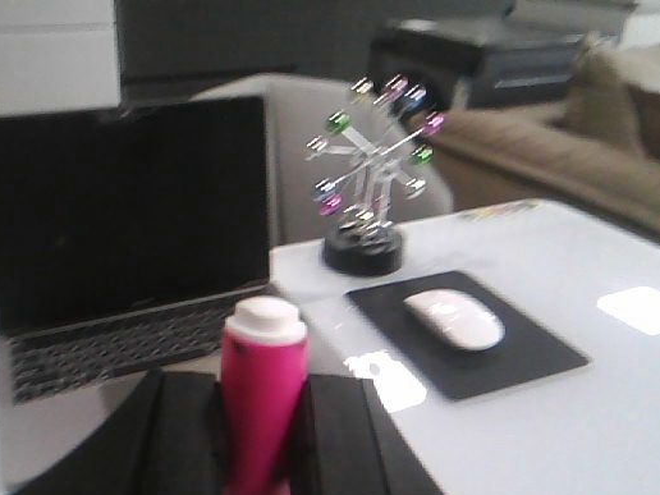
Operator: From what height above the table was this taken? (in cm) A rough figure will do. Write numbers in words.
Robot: Thirty-six centimetres
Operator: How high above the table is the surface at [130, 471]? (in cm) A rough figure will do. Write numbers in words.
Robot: Twenty-nine centimetres
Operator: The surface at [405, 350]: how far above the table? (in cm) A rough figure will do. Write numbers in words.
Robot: Zero centimetres
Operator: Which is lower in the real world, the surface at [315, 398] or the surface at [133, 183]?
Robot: The surface at [133, 183]
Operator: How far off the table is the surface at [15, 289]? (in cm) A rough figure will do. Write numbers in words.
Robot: Six centimetres
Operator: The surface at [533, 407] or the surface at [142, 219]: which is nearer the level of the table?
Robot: The surface at [533, 407]
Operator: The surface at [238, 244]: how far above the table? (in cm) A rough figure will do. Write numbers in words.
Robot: Six centimetres
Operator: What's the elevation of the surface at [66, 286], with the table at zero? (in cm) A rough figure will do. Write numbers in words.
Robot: Five centimetres
